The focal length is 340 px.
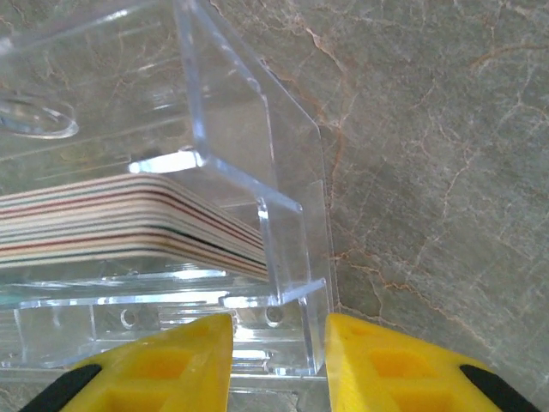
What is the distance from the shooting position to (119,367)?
0.063m

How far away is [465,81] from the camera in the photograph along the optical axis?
11.9cm

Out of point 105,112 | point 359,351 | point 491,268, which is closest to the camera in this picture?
point 359,351

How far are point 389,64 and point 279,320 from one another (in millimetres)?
110

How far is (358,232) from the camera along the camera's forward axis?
131 mm

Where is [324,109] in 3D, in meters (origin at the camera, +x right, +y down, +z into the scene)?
(0.019, -0.037, 0.133)

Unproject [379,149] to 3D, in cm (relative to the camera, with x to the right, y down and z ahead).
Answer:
(3.9, -2.0, 12.8)

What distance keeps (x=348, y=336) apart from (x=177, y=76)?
131mm

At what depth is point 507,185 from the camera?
11.6 centimetres

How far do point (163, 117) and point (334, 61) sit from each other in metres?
0.080

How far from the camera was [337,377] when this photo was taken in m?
0.078

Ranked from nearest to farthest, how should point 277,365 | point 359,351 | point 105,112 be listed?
point 359,351 → point 277,365 → point 105,112

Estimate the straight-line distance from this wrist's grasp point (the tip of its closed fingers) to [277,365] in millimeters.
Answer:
58

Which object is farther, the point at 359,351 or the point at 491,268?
the point at 491,268

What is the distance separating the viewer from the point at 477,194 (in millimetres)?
119

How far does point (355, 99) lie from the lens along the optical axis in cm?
13.0

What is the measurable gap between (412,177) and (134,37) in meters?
0.140

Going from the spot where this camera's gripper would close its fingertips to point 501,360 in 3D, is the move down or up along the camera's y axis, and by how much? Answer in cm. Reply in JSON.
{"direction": "down", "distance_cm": 2.0}

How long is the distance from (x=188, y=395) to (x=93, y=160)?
0.144 meters

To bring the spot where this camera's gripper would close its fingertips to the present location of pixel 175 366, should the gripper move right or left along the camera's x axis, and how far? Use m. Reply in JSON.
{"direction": "left", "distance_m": 0.022}

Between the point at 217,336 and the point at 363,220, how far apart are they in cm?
7.5

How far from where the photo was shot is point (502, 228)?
117mm

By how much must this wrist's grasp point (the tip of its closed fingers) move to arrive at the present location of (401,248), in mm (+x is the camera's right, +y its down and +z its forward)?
(46, -18, 33)

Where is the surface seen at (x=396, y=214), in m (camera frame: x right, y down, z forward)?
(0.045, 0.004, 0.126)

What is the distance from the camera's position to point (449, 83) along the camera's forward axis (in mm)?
120

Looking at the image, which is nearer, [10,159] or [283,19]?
[283,19]

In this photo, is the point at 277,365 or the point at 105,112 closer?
the point at 277,365
